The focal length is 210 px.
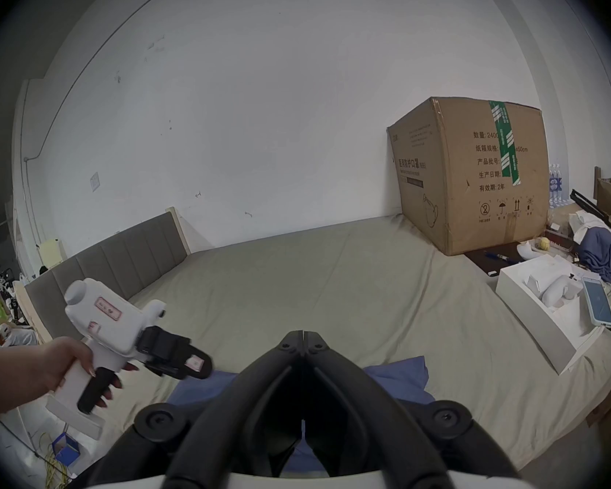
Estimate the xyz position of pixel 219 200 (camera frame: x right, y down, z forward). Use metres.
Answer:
(-0.563, -0.291, 1.275)

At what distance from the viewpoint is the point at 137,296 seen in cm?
85.3

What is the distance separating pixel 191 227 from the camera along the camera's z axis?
4.521 feet

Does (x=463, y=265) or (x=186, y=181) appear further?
(x=186, y=181)

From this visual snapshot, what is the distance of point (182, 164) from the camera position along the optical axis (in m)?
1.21

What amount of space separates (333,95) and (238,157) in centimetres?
66.8

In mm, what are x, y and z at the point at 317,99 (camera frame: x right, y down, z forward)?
(68, -804, 979)

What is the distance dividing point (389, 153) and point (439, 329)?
99.1cm

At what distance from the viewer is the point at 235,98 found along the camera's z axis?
1.02 meters

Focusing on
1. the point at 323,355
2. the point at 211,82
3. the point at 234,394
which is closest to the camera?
the point at 234,394

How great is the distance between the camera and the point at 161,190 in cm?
130.3

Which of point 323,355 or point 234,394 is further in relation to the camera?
point 323,355

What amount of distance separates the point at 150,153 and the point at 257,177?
0.94 m

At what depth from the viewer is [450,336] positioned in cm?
31.2

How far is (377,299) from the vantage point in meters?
0.48

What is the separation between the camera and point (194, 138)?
44.79 inches

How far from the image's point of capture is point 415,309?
41.3 cm

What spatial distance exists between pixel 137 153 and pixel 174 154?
442mm

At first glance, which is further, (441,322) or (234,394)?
(441,322)

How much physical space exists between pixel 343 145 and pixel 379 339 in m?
1.01

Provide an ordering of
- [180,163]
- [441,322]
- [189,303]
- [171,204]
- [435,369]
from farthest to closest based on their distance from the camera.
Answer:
[171,204] > [180,163] > [189,303] > [441,322] > [435,369]

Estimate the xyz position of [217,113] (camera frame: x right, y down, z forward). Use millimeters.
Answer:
(-547, -824, 1066)

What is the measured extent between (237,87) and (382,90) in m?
0.85
